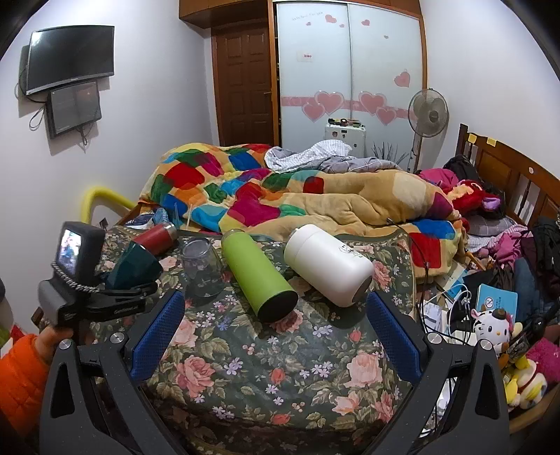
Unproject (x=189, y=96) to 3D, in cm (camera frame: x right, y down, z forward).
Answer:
(-98.2, -159.7, 204.7)

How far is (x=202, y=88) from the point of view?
2.258 meters

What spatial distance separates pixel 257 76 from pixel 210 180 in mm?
2183

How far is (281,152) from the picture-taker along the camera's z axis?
3.615 ft

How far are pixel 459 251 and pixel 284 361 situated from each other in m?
0.804

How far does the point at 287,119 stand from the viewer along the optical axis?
1983 mm

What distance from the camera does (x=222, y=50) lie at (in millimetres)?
2044

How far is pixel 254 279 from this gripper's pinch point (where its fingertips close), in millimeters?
181

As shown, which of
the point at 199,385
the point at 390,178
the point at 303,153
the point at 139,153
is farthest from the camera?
the point at 139,153

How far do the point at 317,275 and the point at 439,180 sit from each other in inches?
46.27

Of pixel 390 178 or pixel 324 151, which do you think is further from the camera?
pixel 324 151

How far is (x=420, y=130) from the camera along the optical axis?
1316 mm

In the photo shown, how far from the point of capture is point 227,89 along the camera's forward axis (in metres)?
2.377

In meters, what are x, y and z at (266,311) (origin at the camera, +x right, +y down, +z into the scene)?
(-0.009, 0.109, 0.282)

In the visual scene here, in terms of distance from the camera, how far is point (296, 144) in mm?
2111

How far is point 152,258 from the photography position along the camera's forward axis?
0.883 ft

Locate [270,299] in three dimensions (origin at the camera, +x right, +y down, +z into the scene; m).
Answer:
(-0.003, 0.088, 0.273)

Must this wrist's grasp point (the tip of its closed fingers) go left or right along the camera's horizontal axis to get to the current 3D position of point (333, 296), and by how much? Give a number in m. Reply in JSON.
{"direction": "right", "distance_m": 0.085}

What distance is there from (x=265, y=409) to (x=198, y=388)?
93 millimetres

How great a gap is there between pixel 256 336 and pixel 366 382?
17.2cm

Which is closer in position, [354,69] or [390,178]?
[390,178]

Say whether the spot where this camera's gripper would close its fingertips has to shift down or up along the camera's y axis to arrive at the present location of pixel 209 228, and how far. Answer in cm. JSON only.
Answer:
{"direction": "up", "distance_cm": 4.9}

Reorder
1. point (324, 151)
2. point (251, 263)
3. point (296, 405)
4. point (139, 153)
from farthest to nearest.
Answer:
point (139, 153) → point (324, 151) → point (251, 263) → point (296, 405)

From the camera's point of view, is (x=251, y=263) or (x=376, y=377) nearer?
(x=376, y=377)

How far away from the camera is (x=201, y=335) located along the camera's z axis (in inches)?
11.41

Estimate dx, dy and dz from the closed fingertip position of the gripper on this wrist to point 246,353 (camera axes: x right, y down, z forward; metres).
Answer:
(-0.039, 0.134, 0.138)

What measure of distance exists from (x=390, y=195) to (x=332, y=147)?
49.1cm
